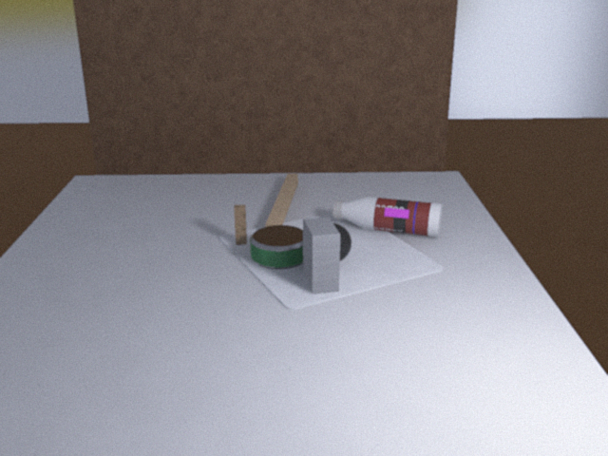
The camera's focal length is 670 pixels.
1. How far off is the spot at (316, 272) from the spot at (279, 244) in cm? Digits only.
9.3
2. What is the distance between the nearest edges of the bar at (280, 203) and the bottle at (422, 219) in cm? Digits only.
8.2
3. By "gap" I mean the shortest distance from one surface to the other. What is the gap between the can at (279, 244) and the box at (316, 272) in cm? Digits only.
2.2
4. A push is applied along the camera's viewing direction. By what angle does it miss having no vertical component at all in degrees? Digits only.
23
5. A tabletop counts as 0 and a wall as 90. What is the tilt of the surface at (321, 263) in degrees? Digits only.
90
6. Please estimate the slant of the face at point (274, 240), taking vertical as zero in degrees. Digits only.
90
